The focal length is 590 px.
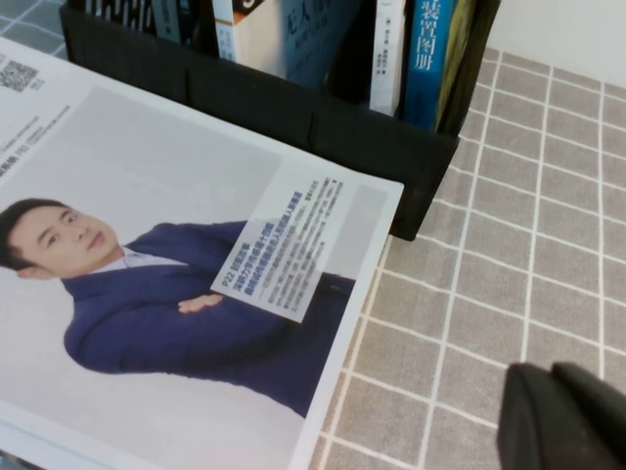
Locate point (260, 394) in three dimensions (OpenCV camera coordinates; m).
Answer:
(-0.024, 0.069, 0.282)

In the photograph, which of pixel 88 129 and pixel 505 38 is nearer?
pixel 88 129

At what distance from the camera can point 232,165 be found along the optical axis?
0.36m

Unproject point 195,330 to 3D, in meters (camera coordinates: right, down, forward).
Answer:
(-0.058, 0.041, 0.297)

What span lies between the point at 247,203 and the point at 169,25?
0.526 ft

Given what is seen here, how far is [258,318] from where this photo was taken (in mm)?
305

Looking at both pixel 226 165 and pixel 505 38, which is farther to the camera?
pixel 505 38

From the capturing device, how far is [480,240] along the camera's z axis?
1.375ft

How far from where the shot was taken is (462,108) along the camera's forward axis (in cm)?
36.7

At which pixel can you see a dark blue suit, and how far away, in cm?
(166, 294), 30.6 cm

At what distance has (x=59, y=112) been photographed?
0.37 metres

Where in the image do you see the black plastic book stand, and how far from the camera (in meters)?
(322, 122), 0.353 meters

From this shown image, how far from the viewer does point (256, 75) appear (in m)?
0.34

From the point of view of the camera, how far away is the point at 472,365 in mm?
356

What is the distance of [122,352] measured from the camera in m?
0.29

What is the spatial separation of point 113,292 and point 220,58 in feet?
0.49

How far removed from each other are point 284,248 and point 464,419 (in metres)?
0.14

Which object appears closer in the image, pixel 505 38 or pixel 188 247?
pixel 188 247

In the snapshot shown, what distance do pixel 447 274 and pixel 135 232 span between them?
0.20 m
